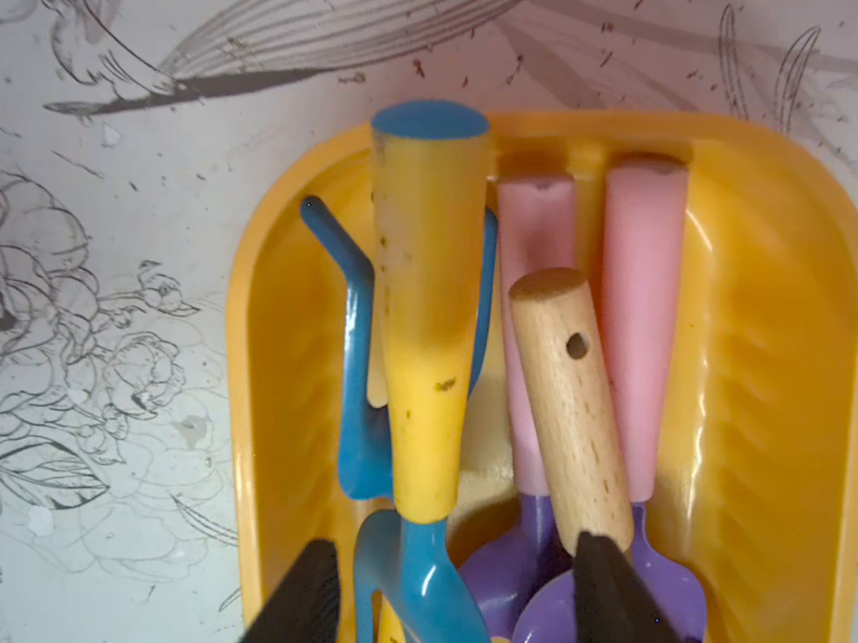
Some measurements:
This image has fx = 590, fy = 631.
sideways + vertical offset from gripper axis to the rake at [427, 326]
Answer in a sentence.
Relative to where the gripper currently aims, the rake at [427, 326] lies 8 millimeters left and 13 millimeters up.
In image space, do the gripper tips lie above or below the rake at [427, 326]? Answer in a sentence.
In the image, the gripper tips are below the rake at [427, 326].
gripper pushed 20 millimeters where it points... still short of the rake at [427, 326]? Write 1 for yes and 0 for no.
1
